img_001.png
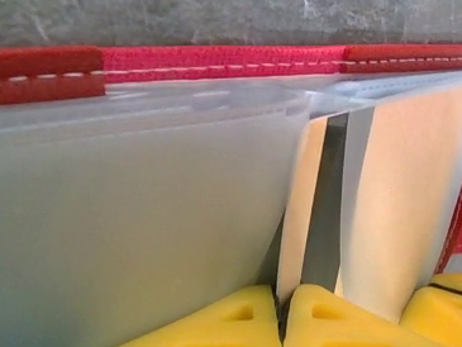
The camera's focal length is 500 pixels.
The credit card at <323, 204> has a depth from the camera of 9 cm.
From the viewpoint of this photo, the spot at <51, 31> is 6 cm away.
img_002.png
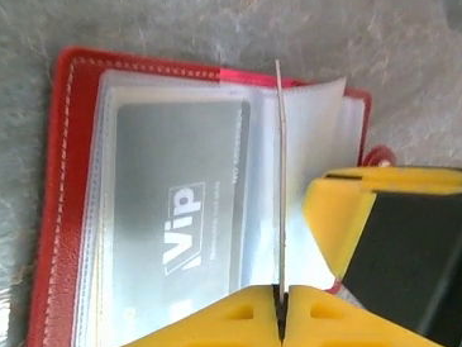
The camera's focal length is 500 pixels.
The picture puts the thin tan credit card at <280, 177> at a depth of 20 cm.
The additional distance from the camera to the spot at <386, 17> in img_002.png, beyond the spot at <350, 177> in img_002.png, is 3 cm.
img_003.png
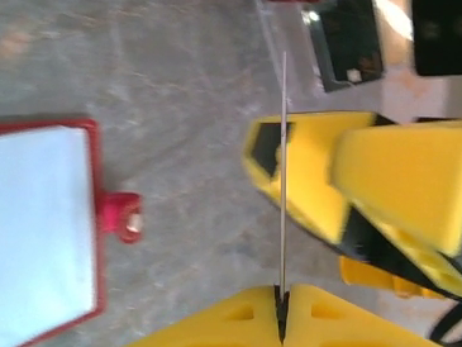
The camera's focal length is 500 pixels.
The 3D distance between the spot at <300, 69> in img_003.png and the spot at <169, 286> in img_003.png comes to 23 cm.
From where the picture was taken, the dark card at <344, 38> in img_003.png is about 42 cm away.
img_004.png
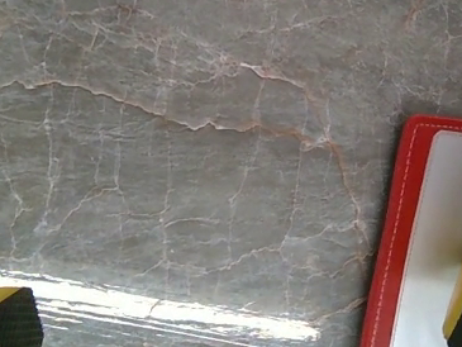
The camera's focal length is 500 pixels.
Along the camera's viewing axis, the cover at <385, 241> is 19 cm out.
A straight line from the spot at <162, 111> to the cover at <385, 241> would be 10 cm long.
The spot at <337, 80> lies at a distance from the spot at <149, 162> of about 7 cm.
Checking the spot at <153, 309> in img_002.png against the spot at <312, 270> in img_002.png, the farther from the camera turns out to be the spot at <312, 270> in img_002.png.
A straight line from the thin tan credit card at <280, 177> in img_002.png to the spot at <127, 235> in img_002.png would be 7 cm long.
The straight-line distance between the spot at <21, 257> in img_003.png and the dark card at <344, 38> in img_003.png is 31 cm.
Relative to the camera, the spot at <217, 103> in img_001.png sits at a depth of 7 cm.
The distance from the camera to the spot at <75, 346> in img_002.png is 16 cm.
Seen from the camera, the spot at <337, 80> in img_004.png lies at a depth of 17 cm.
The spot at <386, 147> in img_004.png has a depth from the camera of 18 cm.
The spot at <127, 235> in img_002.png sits 16 cm from the camera.
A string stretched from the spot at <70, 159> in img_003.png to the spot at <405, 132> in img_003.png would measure 17 cm.
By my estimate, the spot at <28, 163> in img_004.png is 15 cm from the camera.
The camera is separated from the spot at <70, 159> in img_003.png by 25 cm.
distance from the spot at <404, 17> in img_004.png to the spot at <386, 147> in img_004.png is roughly 5 cm
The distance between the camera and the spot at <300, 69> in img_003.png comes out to 44 cm.
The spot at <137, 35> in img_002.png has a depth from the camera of 15 cm.
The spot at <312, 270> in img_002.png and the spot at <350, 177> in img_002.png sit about 5 cm from each other.
